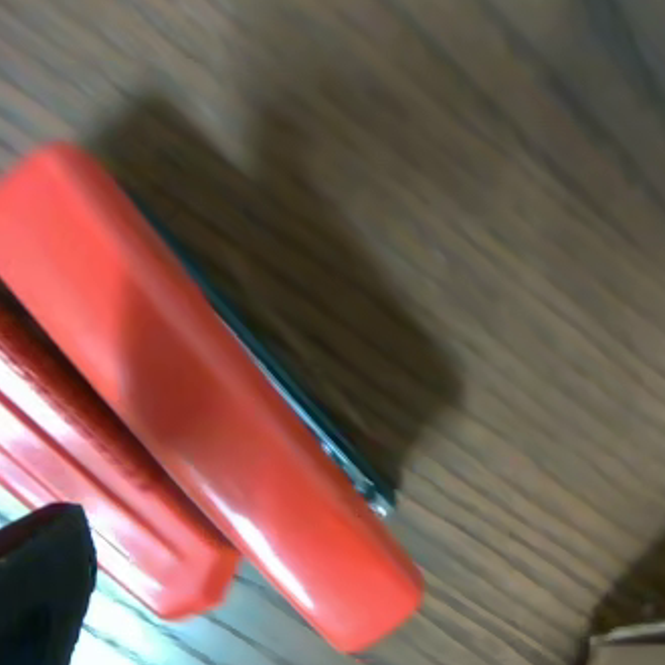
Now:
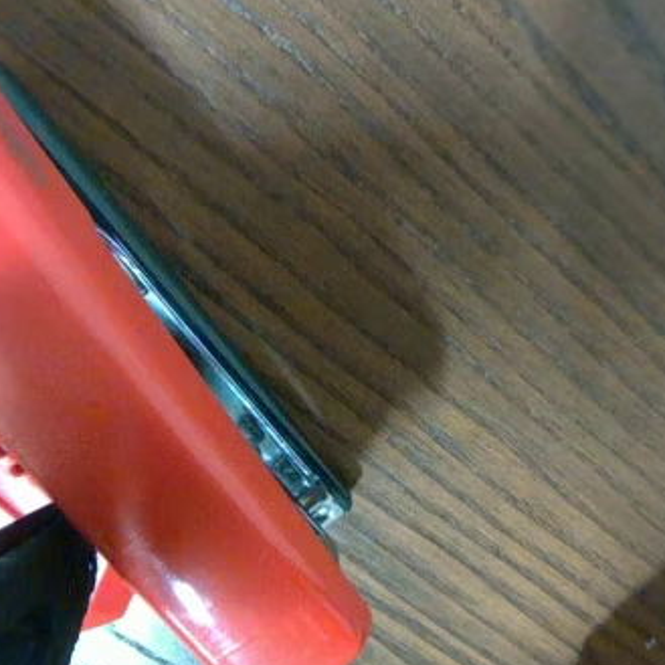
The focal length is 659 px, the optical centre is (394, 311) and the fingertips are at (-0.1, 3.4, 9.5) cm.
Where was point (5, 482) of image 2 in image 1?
[137, 494]
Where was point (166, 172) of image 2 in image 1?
[246, 255]
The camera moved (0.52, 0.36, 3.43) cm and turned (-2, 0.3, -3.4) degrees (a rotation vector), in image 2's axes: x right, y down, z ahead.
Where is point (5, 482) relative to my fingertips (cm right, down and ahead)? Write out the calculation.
Same point in image 1: (137, 494)
Lens distortion: small
Without the rotation = (137, 494) rotated by (2, -0.3, 3.4) degrees = (126, 454)
Parallax in x = 126 − 5 = 121 px
Pixels from centre = 126 − 394 = -268 px
Depth = (focal length × move right − pixels from centre × move ahead) / parallax = (659 × 0.52 − (-268) × 3.43) / 121 = (342.68 − (-919.24)) / 121 = 1261.92 / 121 = 10.4 cm
Right of the camera = (x − centre x) × depth / focal length = (5 − 394) × 10.4 / 659 = -6.1 cm
Down from the camera = (y − centre y) × depth / focal length = (482 − 311) × 10.4 / 659 = 2.7 cm
Offset = (right, down, depth) − fingertips = (-6.1, 2.7, 10.4) − (-0.1, 3.4, 9.5) = (-6.0, -0.7, 0.9) cm
Between the fingers? no
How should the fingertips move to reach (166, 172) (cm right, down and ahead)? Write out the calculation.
Same point in image 1: (246, 255)
Lens distortion: small
Without the rotation = (246, 255) rotated by (2, -0.3, 3.4) degrees = (246, 223)
Parallax in x = 246 − 166 = 80 px
Pixels from centre = 246 − 394 = -148 px
Depth = (focal length × move right − pixels from centre × move ahead) / parallax = (659 × 0.52 − (-148) × 3.43) / 80 = (342.68 − (-507.64)) / 80 = 850.32 / 80 = 10.6 cm
Right of the camera = (x − centre x) × depth / focal length = (166 − 394) × 10.6 / 659 = -3.7 cm
Down from the camera = (y − centre y) × depth / focal length = (172 − 311) × 10.6 / 659 = -2.2 cm
Offset = (right, down, depth) − fingertips = (-3.7, -2.2, 10.6) − (-0.1, 3.4, 9.5) = (-3.6, -5.6, 1.1) cm
Between the fingers? no
